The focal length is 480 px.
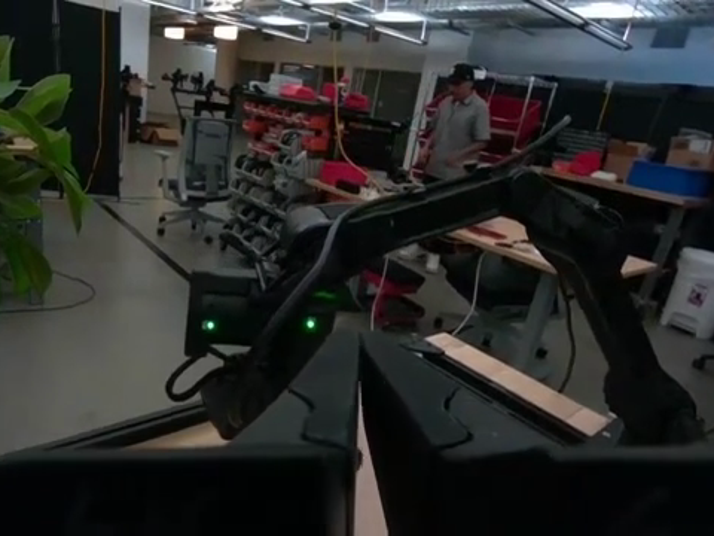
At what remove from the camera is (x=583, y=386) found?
2.85m

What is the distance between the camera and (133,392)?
1.95 meters

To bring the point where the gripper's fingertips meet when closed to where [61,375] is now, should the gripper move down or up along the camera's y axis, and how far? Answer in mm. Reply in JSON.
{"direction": "down", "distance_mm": 441}

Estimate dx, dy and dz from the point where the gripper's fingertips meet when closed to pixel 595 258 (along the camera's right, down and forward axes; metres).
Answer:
(0.224, -0.029, 0.365)

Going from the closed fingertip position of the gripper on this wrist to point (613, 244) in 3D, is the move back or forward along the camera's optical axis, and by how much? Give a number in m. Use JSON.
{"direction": "forward", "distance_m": 0.358}

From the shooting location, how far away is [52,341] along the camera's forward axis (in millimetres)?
2166

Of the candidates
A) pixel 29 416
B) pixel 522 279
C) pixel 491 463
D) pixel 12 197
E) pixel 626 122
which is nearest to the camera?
pixel 491 463

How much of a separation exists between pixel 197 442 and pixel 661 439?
0.54 m

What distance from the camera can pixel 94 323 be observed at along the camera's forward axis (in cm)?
238.2

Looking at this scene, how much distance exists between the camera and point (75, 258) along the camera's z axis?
3.11m

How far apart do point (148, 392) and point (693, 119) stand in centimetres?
501.5

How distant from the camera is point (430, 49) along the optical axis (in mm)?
5335

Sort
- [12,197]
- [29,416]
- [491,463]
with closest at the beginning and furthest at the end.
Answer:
1. [491,463]
2. [12,197]
3. [29,416]

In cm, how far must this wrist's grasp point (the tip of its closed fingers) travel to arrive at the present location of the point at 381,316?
297.2

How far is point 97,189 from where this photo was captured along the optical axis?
3771 mm

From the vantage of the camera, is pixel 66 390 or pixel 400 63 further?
pixel 400 63

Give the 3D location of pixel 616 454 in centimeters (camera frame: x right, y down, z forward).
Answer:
(1.9, 1.4, 3.7)

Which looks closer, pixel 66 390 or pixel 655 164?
pixel 66 390

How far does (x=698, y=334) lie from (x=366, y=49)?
4.05 meters

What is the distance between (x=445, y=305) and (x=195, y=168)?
2.08 m

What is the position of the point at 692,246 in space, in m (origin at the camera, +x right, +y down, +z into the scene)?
(2.931, -0.189, 4.455)

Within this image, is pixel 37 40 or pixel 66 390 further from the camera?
pixel 37 40

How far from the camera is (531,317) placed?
8.307 ft

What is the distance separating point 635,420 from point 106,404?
1.86m

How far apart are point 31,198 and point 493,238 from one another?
2187mm

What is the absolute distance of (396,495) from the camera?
3.08 inches

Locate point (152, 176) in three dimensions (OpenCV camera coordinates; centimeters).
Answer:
(-201.8, -90.2, 458.9)
